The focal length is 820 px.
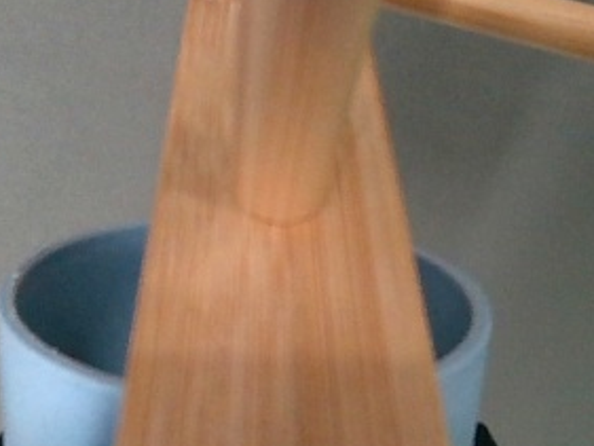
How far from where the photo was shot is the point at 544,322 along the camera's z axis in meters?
0.549

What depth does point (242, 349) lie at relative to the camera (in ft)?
0.229

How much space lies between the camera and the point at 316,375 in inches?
2.69

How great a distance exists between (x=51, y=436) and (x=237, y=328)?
4.7cm

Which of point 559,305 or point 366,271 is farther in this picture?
point 559,305

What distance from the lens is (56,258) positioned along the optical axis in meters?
0.138

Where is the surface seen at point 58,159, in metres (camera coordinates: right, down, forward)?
(-0.133, -0.035, 0.451)

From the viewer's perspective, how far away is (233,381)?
6.7cm

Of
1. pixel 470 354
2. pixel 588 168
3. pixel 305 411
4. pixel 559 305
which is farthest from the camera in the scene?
pixel 559 305

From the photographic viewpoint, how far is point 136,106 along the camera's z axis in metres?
0.430

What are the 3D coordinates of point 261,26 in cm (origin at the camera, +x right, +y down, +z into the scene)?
(-0.3, -1.4, 5.9)

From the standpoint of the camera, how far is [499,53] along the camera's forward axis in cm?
41.5

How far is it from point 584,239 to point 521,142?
0.089 meters

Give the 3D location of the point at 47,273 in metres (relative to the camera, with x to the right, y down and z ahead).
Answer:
(-0.042, 0.008, 0.136)

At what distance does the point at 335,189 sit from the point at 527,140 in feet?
1.277

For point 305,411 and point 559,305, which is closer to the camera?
point 305,411

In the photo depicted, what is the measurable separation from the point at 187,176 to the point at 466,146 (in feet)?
1.254

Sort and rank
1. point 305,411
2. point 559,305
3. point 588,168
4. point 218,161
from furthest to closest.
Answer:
point 559,305 → point 588,168 → point 218,161 → point 305,411

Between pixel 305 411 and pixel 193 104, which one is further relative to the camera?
pixel 193 104

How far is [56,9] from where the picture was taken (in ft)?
1.285

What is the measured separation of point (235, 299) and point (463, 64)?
36.7 centimetres

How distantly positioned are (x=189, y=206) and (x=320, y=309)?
19 mm

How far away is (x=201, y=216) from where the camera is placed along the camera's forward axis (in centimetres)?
8.2
